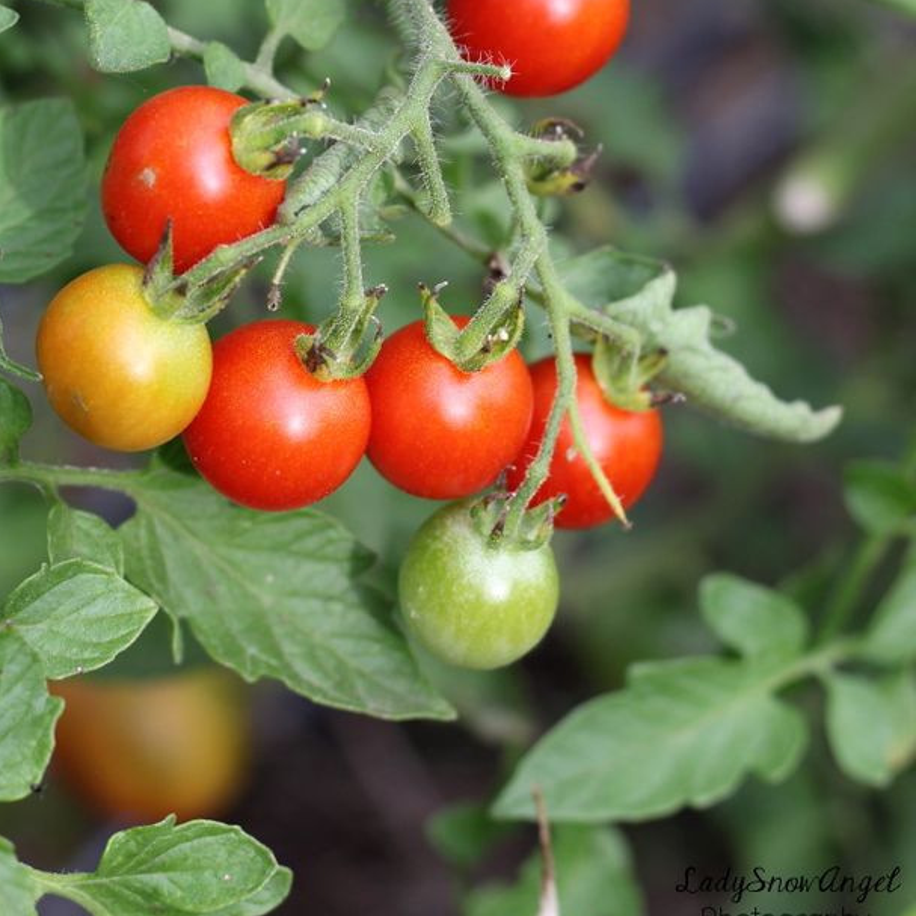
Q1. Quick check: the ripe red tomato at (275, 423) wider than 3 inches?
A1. no

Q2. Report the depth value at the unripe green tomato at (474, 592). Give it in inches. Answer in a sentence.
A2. The unripe green tomato at (474, 592) lies at roughly 15 inches from the camera.

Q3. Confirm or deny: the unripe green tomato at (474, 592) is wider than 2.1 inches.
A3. no

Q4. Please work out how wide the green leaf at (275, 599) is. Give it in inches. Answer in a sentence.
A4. The estimated width of the green leaf at (275, 599) is 1 inch.

